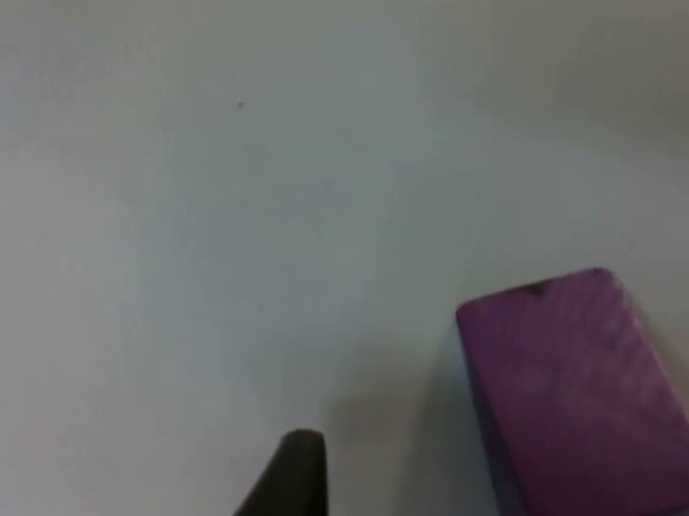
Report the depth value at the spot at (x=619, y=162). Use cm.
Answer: Maybe 13.3 cm.
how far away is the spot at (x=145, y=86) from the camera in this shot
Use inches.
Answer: I'd estimate 4.8 in.
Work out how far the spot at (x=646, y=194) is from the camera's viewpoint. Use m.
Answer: The camera is 0.135 m from the spot at (x=646, y=194).
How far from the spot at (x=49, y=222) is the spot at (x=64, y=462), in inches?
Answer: About 1.6 in, straight-line.
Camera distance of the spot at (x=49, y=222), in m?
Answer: Roughly 0.123 m.
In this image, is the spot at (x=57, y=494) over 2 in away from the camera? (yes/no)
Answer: yes
